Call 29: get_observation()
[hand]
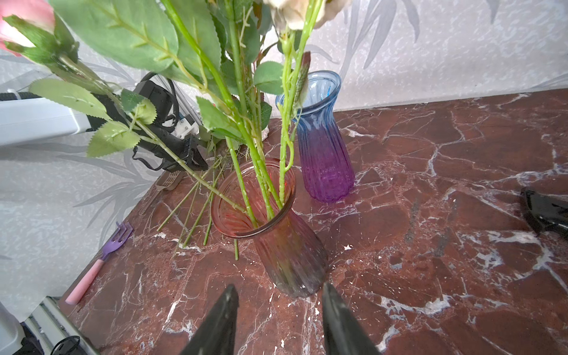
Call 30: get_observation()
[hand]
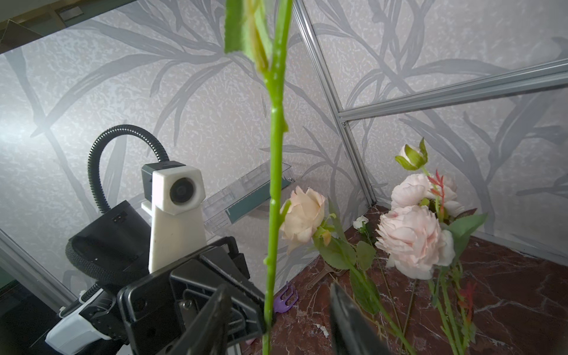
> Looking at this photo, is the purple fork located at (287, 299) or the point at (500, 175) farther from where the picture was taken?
The purple fork located at (287, 299).
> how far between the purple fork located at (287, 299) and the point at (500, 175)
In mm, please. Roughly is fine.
665mm.
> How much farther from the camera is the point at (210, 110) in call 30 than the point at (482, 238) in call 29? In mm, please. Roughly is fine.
339mm.
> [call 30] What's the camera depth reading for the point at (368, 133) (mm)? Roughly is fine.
738mm.
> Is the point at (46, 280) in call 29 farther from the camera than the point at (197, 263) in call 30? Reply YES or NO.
YES.
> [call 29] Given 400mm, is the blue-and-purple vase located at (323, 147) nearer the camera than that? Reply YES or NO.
YES.
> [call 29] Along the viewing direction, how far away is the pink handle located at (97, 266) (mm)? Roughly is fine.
552mm.
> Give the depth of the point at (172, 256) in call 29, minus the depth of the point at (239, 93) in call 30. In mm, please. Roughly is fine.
-169mm.
